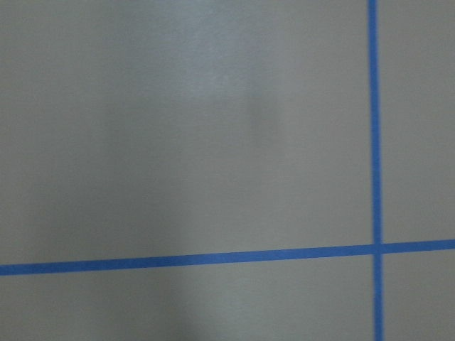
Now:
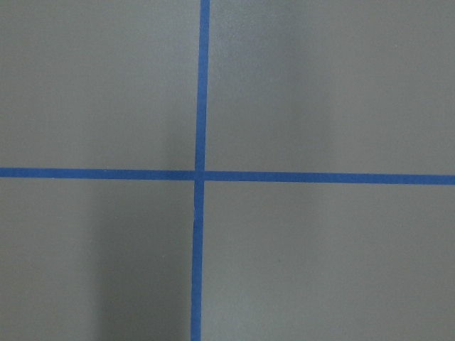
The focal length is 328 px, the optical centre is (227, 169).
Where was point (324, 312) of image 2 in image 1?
out of view
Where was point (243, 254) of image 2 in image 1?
out of view
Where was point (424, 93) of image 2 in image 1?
out of view
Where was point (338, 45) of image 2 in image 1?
out of view
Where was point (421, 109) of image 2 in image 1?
out of view
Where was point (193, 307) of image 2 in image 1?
out of view
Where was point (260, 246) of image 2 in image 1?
out of view
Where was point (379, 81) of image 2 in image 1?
out of view
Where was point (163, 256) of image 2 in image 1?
out of view
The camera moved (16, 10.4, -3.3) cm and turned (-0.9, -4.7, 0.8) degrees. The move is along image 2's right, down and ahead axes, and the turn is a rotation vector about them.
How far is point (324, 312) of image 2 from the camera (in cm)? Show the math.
Match in image 1: out of view, so can't triangulate
Depth ≈ 36.9 cm
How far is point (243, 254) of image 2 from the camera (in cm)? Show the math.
Match in image 1: out of view, so can't triangulate
Depth ≈ 36.8 cm
